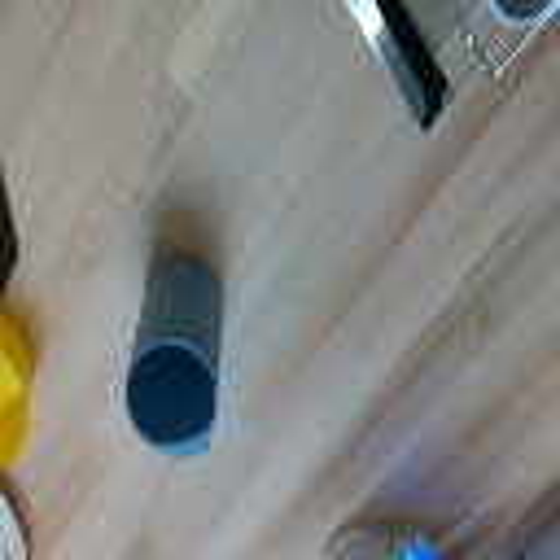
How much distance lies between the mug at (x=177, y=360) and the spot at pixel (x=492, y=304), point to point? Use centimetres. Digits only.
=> 31.6
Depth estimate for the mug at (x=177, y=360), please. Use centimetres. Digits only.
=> 51.5
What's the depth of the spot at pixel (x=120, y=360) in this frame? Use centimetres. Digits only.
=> 55.3
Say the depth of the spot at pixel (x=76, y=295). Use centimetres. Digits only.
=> 52.6
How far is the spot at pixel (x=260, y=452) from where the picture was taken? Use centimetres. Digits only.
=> 60.6
